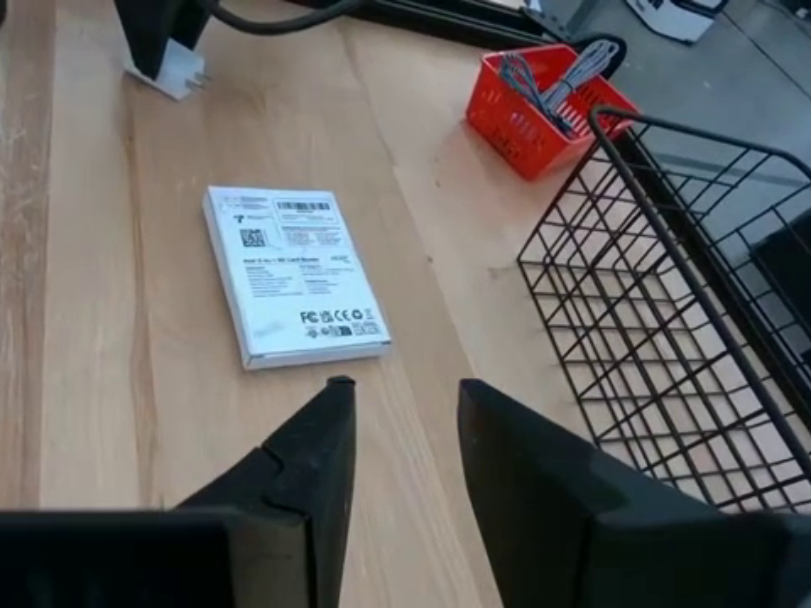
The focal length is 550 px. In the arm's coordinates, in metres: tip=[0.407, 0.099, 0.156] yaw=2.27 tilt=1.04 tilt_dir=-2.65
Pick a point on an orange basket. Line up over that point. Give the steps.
Orange basket: at (524, 135)
Where the gripper would land: (250, 569)
Offset right in the picture ≈ 0.191 m
Offset up in the picture ≈ 0.348 m
Picture right, in the arm's axes = (cos(yaw), sin(yaw)) = (cos(2.27), sin(2.27)) = (-0.644, 0.765)
Picture up, in the arm's axes = (-sin(yaw), cos(yaw)) = (-0.765, -0.644)
Move = offset right · picture right + offset up · picture up = 0.191 · (-0.644, 0.765) + 0.348 · (-0.765, -0.644) = (-0.389, -0.078) m
New position = tip + move = (0.407, 0.099) + (-0.389, -0.078) = (0.018, 0.021) m
Length of the move = √((-0.389)² + (-0.078)²) = 0.397 m
Lined up already (within 0.02 m)? 0.397 ≥ 0.02, so no
